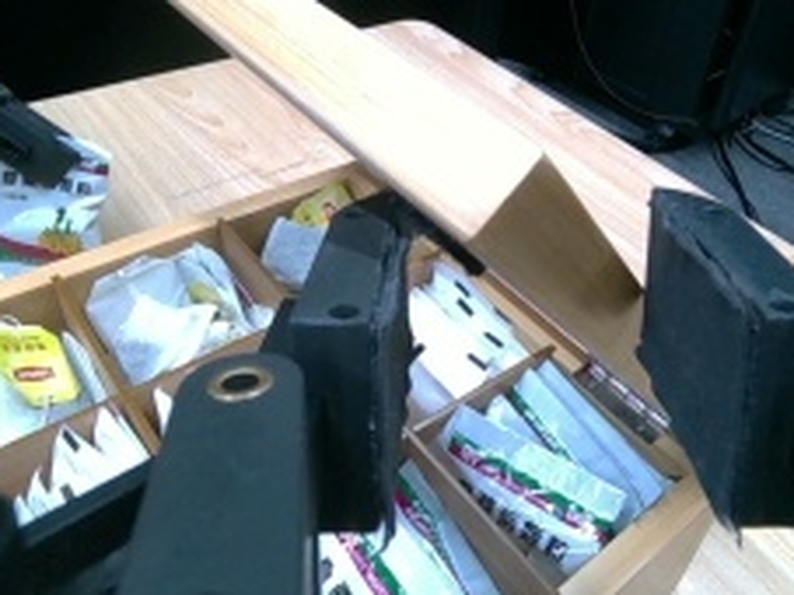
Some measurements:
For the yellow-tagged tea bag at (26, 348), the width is 21 mm.
